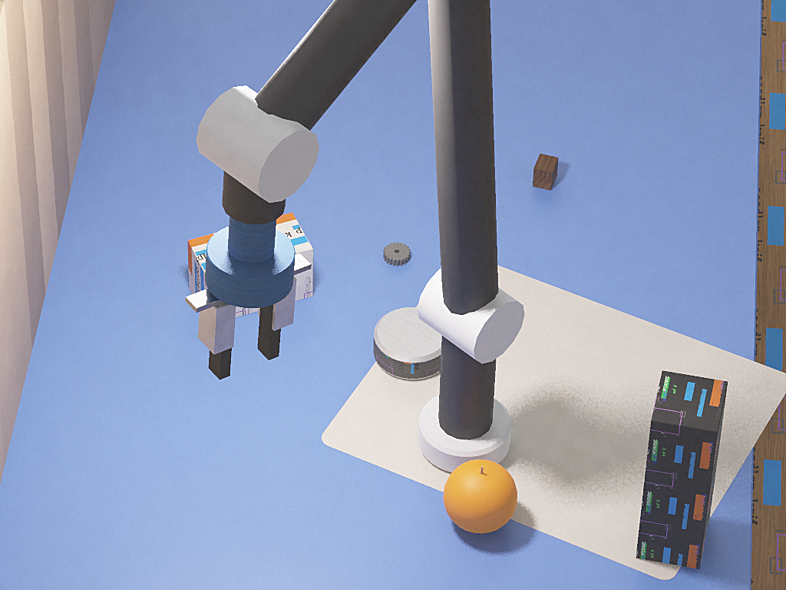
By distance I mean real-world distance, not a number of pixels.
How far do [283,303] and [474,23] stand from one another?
0.32m

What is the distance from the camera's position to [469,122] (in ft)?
10.26

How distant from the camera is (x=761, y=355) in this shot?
4693mm

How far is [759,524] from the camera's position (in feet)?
14.64

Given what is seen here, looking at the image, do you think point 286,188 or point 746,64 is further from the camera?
point 746,64

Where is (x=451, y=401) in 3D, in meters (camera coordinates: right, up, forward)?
(0.062, -0.112, 3.437)

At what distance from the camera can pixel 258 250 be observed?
299.3 centimetres

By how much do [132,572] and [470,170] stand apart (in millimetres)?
571

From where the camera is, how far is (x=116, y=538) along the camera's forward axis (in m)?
3.41

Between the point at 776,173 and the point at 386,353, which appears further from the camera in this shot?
the point at 776,173

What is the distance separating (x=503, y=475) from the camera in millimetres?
3394

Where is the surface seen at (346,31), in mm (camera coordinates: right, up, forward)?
(-42, 235, 2918)

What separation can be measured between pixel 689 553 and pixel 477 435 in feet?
0.86

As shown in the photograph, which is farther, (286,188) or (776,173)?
(776,173)

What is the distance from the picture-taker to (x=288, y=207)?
3.77m

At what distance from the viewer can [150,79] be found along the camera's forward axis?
3.93m

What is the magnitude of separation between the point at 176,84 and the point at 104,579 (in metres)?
0.78
